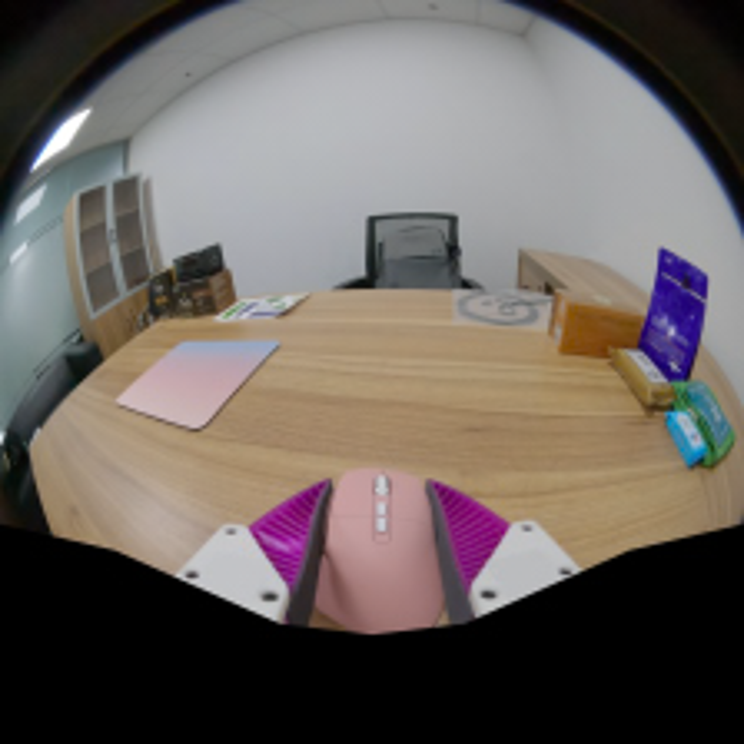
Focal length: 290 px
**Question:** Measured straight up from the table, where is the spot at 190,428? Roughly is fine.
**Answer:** approx. 0 in

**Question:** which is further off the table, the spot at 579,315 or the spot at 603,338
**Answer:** the spot at 579,315

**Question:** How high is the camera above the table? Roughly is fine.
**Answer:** approx. 7 in

